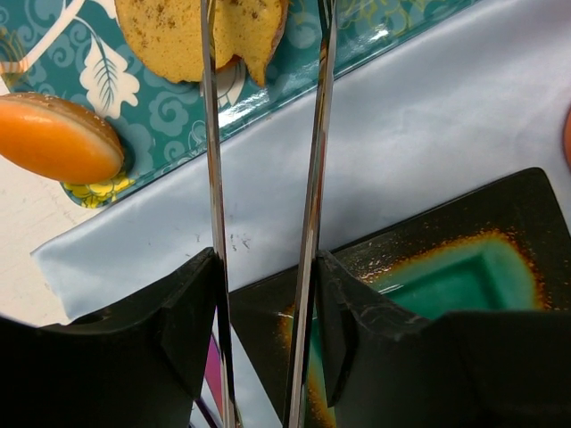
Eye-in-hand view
- In the camera image, if the gripper moves a little to the right, is it moving away from or toward the orange bun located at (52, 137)? Format: JSON
- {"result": "away from"}
- If the orange bun slid a bit leftward in the camera's view, would the room between it and the gripper become larger or smaller? Format: JSON
- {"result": "larger"}
- If the image were rotated a full 360 degrees, which side would the teal patterned tray located at (68, 42) be on, right or left? Format: JSON
- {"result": "left"}
- To shove the teal patterned tray located at (68, 42) toward the middle of the image, which side of it do you press on, right or left? Format: JSON
- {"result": "left"}
